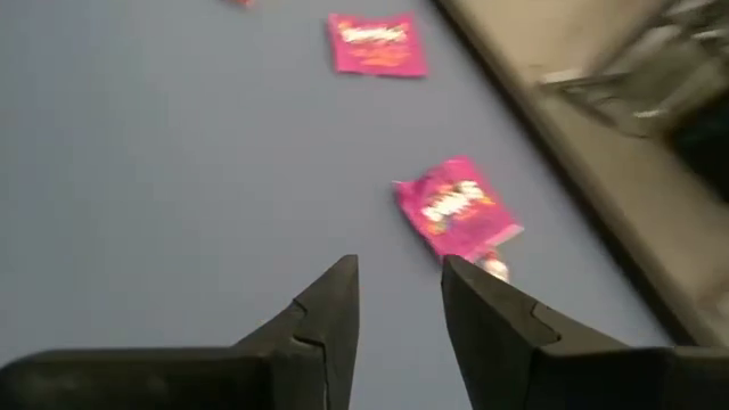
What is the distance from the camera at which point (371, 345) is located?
0.210 m

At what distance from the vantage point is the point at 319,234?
0.771ft

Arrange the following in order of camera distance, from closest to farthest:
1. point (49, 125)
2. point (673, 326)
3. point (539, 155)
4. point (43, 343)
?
point (43, 343) → point (49, 125) → point (673, 326) → point (539, 155)

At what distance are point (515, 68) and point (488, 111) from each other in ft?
0.182

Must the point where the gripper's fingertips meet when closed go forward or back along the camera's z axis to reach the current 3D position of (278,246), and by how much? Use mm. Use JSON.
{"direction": "forward", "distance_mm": 114}

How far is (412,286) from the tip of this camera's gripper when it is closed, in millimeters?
131

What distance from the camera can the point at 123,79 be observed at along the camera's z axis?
0.828ft

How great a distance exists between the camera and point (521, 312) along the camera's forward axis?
0.233 feet

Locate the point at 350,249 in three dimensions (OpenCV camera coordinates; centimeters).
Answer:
(-1.0, 2.8, 23.5)

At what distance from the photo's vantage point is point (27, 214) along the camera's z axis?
196 millimetres

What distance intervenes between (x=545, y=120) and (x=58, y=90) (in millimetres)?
369

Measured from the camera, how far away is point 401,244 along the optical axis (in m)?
0.247

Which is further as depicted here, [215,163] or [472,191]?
[472,191]

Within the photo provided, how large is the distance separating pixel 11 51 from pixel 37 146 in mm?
80

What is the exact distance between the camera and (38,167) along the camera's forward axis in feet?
0.686

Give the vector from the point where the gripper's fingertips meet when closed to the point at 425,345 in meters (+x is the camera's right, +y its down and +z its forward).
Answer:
(0.024, 0.064, 0.108)

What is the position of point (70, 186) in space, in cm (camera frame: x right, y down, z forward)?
(-16.9, -1.2, 20.9)

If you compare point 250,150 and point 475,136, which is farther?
point 475,136

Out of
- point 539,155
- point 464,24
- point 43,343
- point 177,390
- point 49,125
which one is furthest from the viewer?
point 464,24

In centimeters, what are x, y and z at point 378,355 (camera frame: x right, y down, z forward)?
(0.7, 8.4, 20.8)

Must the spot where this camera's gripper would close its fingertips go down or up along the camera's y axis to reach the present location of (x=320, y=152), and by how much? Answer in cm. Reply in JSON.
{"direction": "up", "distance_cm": 5.8}

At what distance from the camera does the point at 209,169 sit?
9.31 inches

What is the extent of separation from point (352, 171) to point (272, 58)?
0.395 ft

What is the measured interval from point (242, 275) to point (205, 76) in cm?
15.6

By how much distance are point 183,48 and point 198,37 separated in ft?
0.058

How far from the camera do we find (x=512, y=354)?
6.5 centimetres

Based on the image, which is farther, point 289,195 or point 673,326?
point 673,326
